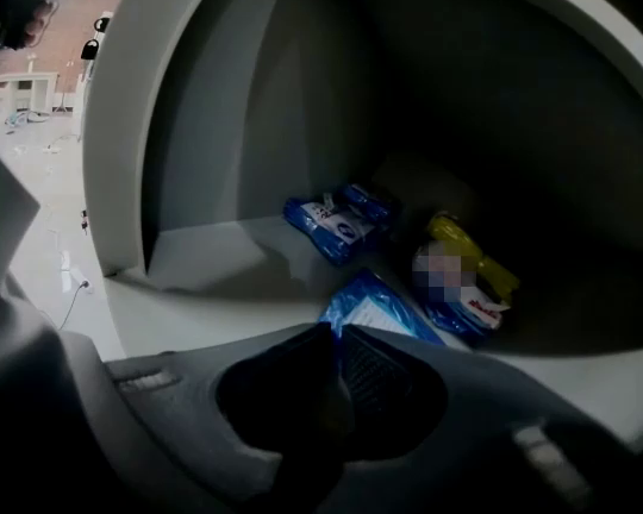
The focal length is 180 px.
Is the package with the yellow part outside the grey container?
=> No, it's inside the container.
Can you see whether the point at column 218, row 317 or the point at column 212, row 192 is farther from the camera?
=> The point at column 212, row 192
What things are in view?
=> A grey container holding shiny blue and yellow packages, a dark gripper, and a pale floor with cables.
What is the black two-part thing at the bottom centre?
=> The gripper's jaws.
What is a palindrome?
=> A palindrome is a word or phrase that reads the same forwards and backwards.
